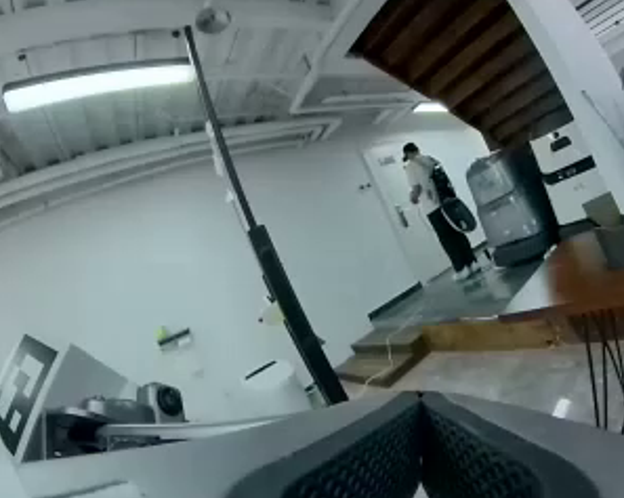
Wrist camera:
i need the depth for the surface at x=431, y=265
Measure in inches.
The surface at x=431, y=265 sits about 157.2 inches away.
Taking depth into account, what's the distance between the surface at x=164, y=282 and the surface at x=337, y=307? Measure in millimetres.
roughly 1699 millimetres
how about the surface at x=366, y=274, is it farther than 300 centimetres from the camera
Yes
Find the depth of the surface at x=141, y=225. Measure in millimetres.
Its depth is about 3093 millimetres.
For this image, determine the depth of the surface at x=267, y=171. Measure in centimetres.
The surface at x=267, y=171 sits about 360.0 centimetres away.
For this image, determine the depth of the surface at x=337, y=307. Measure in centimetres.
Around 343.9 centimetres.
